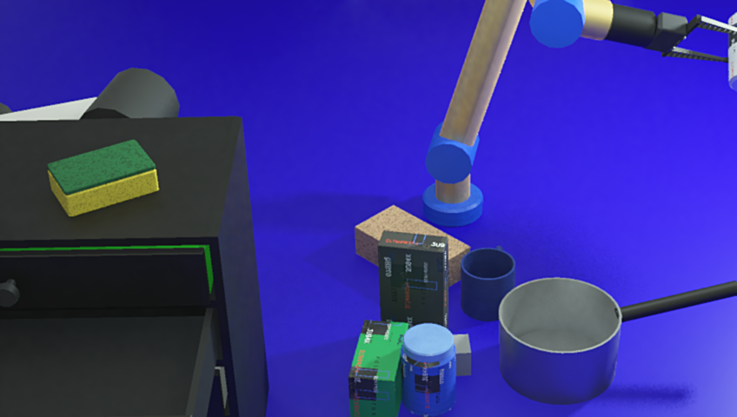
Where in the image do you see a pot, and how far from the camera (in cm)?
(574, 327), 200.0 cm

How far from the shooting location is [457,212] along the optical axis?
2.230 m

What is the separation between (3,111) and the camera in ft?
6.135

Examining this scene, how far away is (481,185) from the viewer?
2.353 meters

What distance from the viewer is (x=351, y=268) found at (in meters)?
2.163

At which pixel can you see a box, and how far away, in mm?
(414,278), 1920 mm

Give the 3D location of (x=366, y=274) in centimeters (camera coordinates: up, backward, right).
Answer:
(-10.5, -214.8, -0.3)

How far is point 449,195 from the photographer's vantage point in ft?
7.338

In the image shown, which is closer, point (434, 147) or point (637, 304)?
point (637, 304)

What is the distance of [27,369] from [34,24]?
1.553 meters

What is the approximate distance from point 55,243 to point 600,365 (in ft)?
2.551

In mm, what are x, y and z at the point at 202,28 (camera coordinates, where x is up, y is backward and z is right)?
(387, -2913, -355)

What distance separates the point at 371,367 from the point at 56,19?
1.473 metres

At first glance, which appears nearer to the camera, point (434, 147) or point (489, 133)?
point (434, 147)

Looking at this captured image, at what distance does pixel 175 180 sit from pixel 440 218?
756 millimetres

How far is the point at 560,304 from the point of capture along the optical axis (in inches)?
78.16

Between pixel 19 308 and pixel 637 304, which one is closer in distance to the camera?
pixel 19 308

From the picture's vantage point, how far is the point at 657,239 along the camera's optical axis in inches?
86.61

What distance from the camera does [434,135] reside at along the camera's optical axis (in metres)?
2.225
